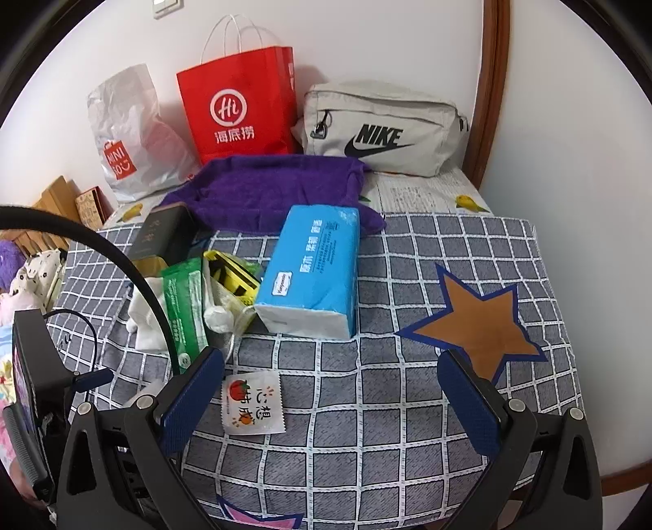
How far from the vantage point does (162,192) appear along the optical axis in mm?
487

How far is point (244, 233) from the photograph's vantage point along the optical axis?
36.5cm

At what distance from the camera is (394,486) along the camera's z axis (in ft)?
0.524

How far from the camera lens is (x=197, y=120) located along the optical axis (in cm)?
41.5

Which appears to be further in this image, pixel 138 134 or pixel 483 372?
pixel 138 134

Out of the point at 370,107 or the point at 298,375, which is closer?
the point at 298,375

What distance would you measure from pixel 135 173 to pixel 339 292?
54.3 cm

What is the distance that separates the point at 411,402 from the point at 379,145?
0.446 meters

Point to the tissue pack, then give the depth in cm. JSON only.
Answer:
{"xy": [313, 273], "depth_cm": 23.8}

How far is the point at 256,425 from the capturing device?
0.197 meters

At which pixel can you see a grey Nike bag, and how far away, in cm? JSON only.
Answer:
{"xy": [383, 126], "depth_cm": 42.2}

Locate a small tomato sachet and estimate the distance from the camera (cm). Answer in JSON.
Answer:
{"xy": [253, 403], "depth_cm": 21.0}

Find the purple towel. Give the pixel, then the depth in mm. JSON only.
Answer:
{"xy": [277, 191], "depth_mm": 434}

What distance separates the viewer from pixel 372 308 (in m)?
0.277

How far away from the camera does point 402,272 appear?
1.026ft

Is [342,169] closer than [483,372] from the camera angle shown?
No

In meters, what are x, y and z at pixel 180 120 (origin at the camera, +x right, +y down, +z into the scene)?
(-0.412, -0.429, 0.493)

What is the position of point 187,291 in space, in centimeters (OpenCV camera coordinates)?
(-14.9, 1.5, 23.0)

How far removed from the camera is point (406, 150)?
0.445 m

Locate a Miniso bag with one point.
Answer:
(130, 135)

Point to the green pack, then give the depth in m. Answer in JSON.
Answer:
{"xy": [186, 309], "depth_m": 0.226}

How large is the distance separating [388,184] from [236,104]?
35.0 cm

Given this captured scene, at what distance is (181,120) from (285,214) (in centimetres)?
51.0
